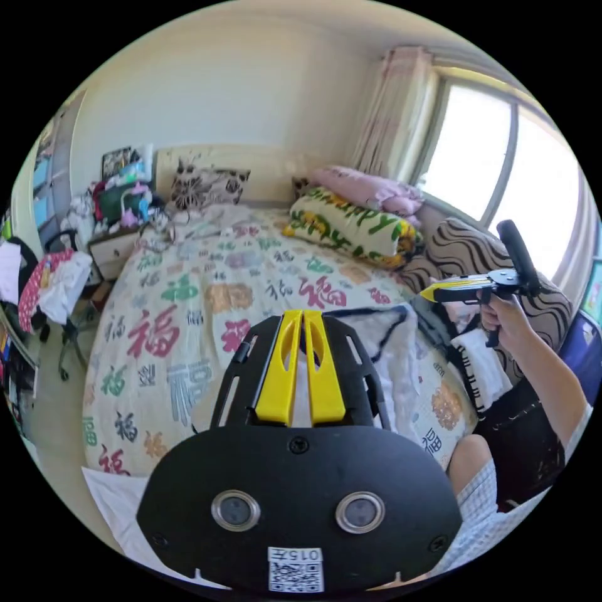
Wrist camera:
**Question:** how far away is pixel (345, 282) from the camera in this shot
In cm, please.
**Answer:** About 104.0 centimeters

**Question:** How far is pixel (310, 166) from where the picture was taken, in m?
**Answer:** About 1.783 meters

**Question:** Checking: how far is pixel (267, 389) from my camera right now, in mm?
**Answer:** About 69 millimeters

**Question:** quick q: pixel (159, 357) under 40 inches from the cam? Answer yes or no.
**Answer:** Yes

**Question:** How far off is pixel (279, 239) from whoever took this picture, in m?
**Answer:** About 1.279 meters

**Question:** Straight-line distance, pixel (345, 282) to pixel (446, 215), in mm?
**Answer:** About 1200 millimeters

